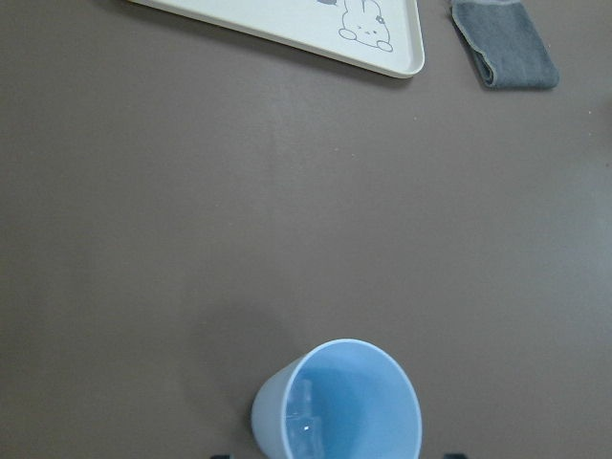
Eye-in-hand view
<question>How far does the camera sit from the cup seen at (336, 405)? I need it in cm. A rough figure will do. Say it as you would aloud.</question>
<answer>Twenty-eight centimetres.</answer>
<question>How far does the camera sit from pixel (440, 148)? I need it in cm. A rough figure will do. Say it as you would aloud.</question>
<answer>Forty centimetres.</answer>
<question>How far does the camera sit from pixel (579, 214)? I need it in cm. A rough figure will do. Say it as you would aloud.</question>
<answer>Forty-three centimetres.</answer>
<question>How far does the camera sit from pixel (555, 138)? I need it in cm. A rough figure will do. Say it as you would aloud.</question>
<answer>Forty-six centimetres.</answer>
<question>How far does the camera sit from pixel (593, 265)? I need it in cm. A rough figure will do. Say it as you would aloud.</question>
<answer>Forty-one centimetres.</answer>
<question>How far does the camera sit from pixel (495, 378)? I need it in cm. A rough figure will do. Say it as you would aloud.</question>
<answer>Thirty-three centimetres.</answer>
<question>I'd like the distance from the camera to pixel (405, 46). I need it in cm. A rough figure will do. Say it as you would aloud.</question>
<answer>Forty-four centimetres.</answer>
<question>Along the viewing direction, how far away is pixel (417, 64)? I need it in cm. A rough figure will do. Say it as you would aloud.</question>
<answer>Forty-two centimetres.</answer>
